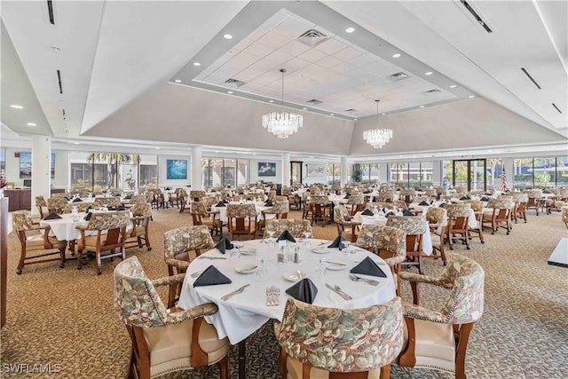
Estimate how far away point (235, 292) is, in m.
1.935
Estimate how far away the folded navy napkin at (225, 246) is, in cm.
295.1
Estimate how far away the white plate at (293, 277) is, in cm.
218.0
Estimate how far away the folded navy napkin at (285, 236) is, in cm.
312.3
